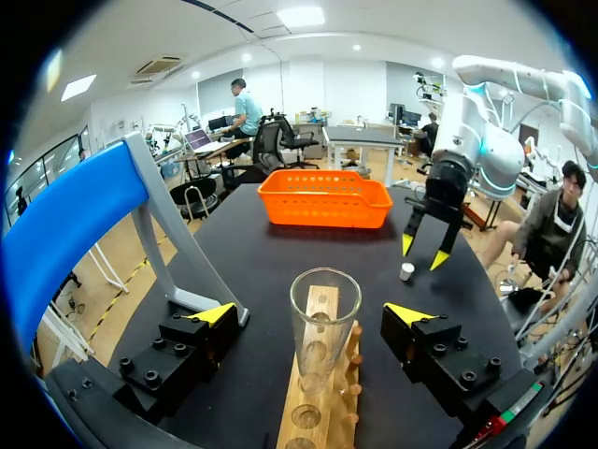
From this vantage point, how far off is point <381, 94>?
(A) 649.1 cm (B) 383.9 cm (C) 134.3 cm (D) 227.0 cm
(B) 383.9 cm
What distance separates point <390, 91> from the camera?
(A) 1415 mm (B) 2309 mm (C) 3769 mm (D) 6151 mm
(C) 3769 mm
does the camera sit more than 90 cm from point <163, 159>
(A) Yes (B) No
(A) Yes
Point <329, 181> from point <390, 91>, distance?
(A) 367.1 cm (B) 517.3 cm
(B) 517.3 cm
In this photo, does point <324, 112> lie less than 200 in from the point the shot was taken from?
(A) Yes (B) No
(A) Yes
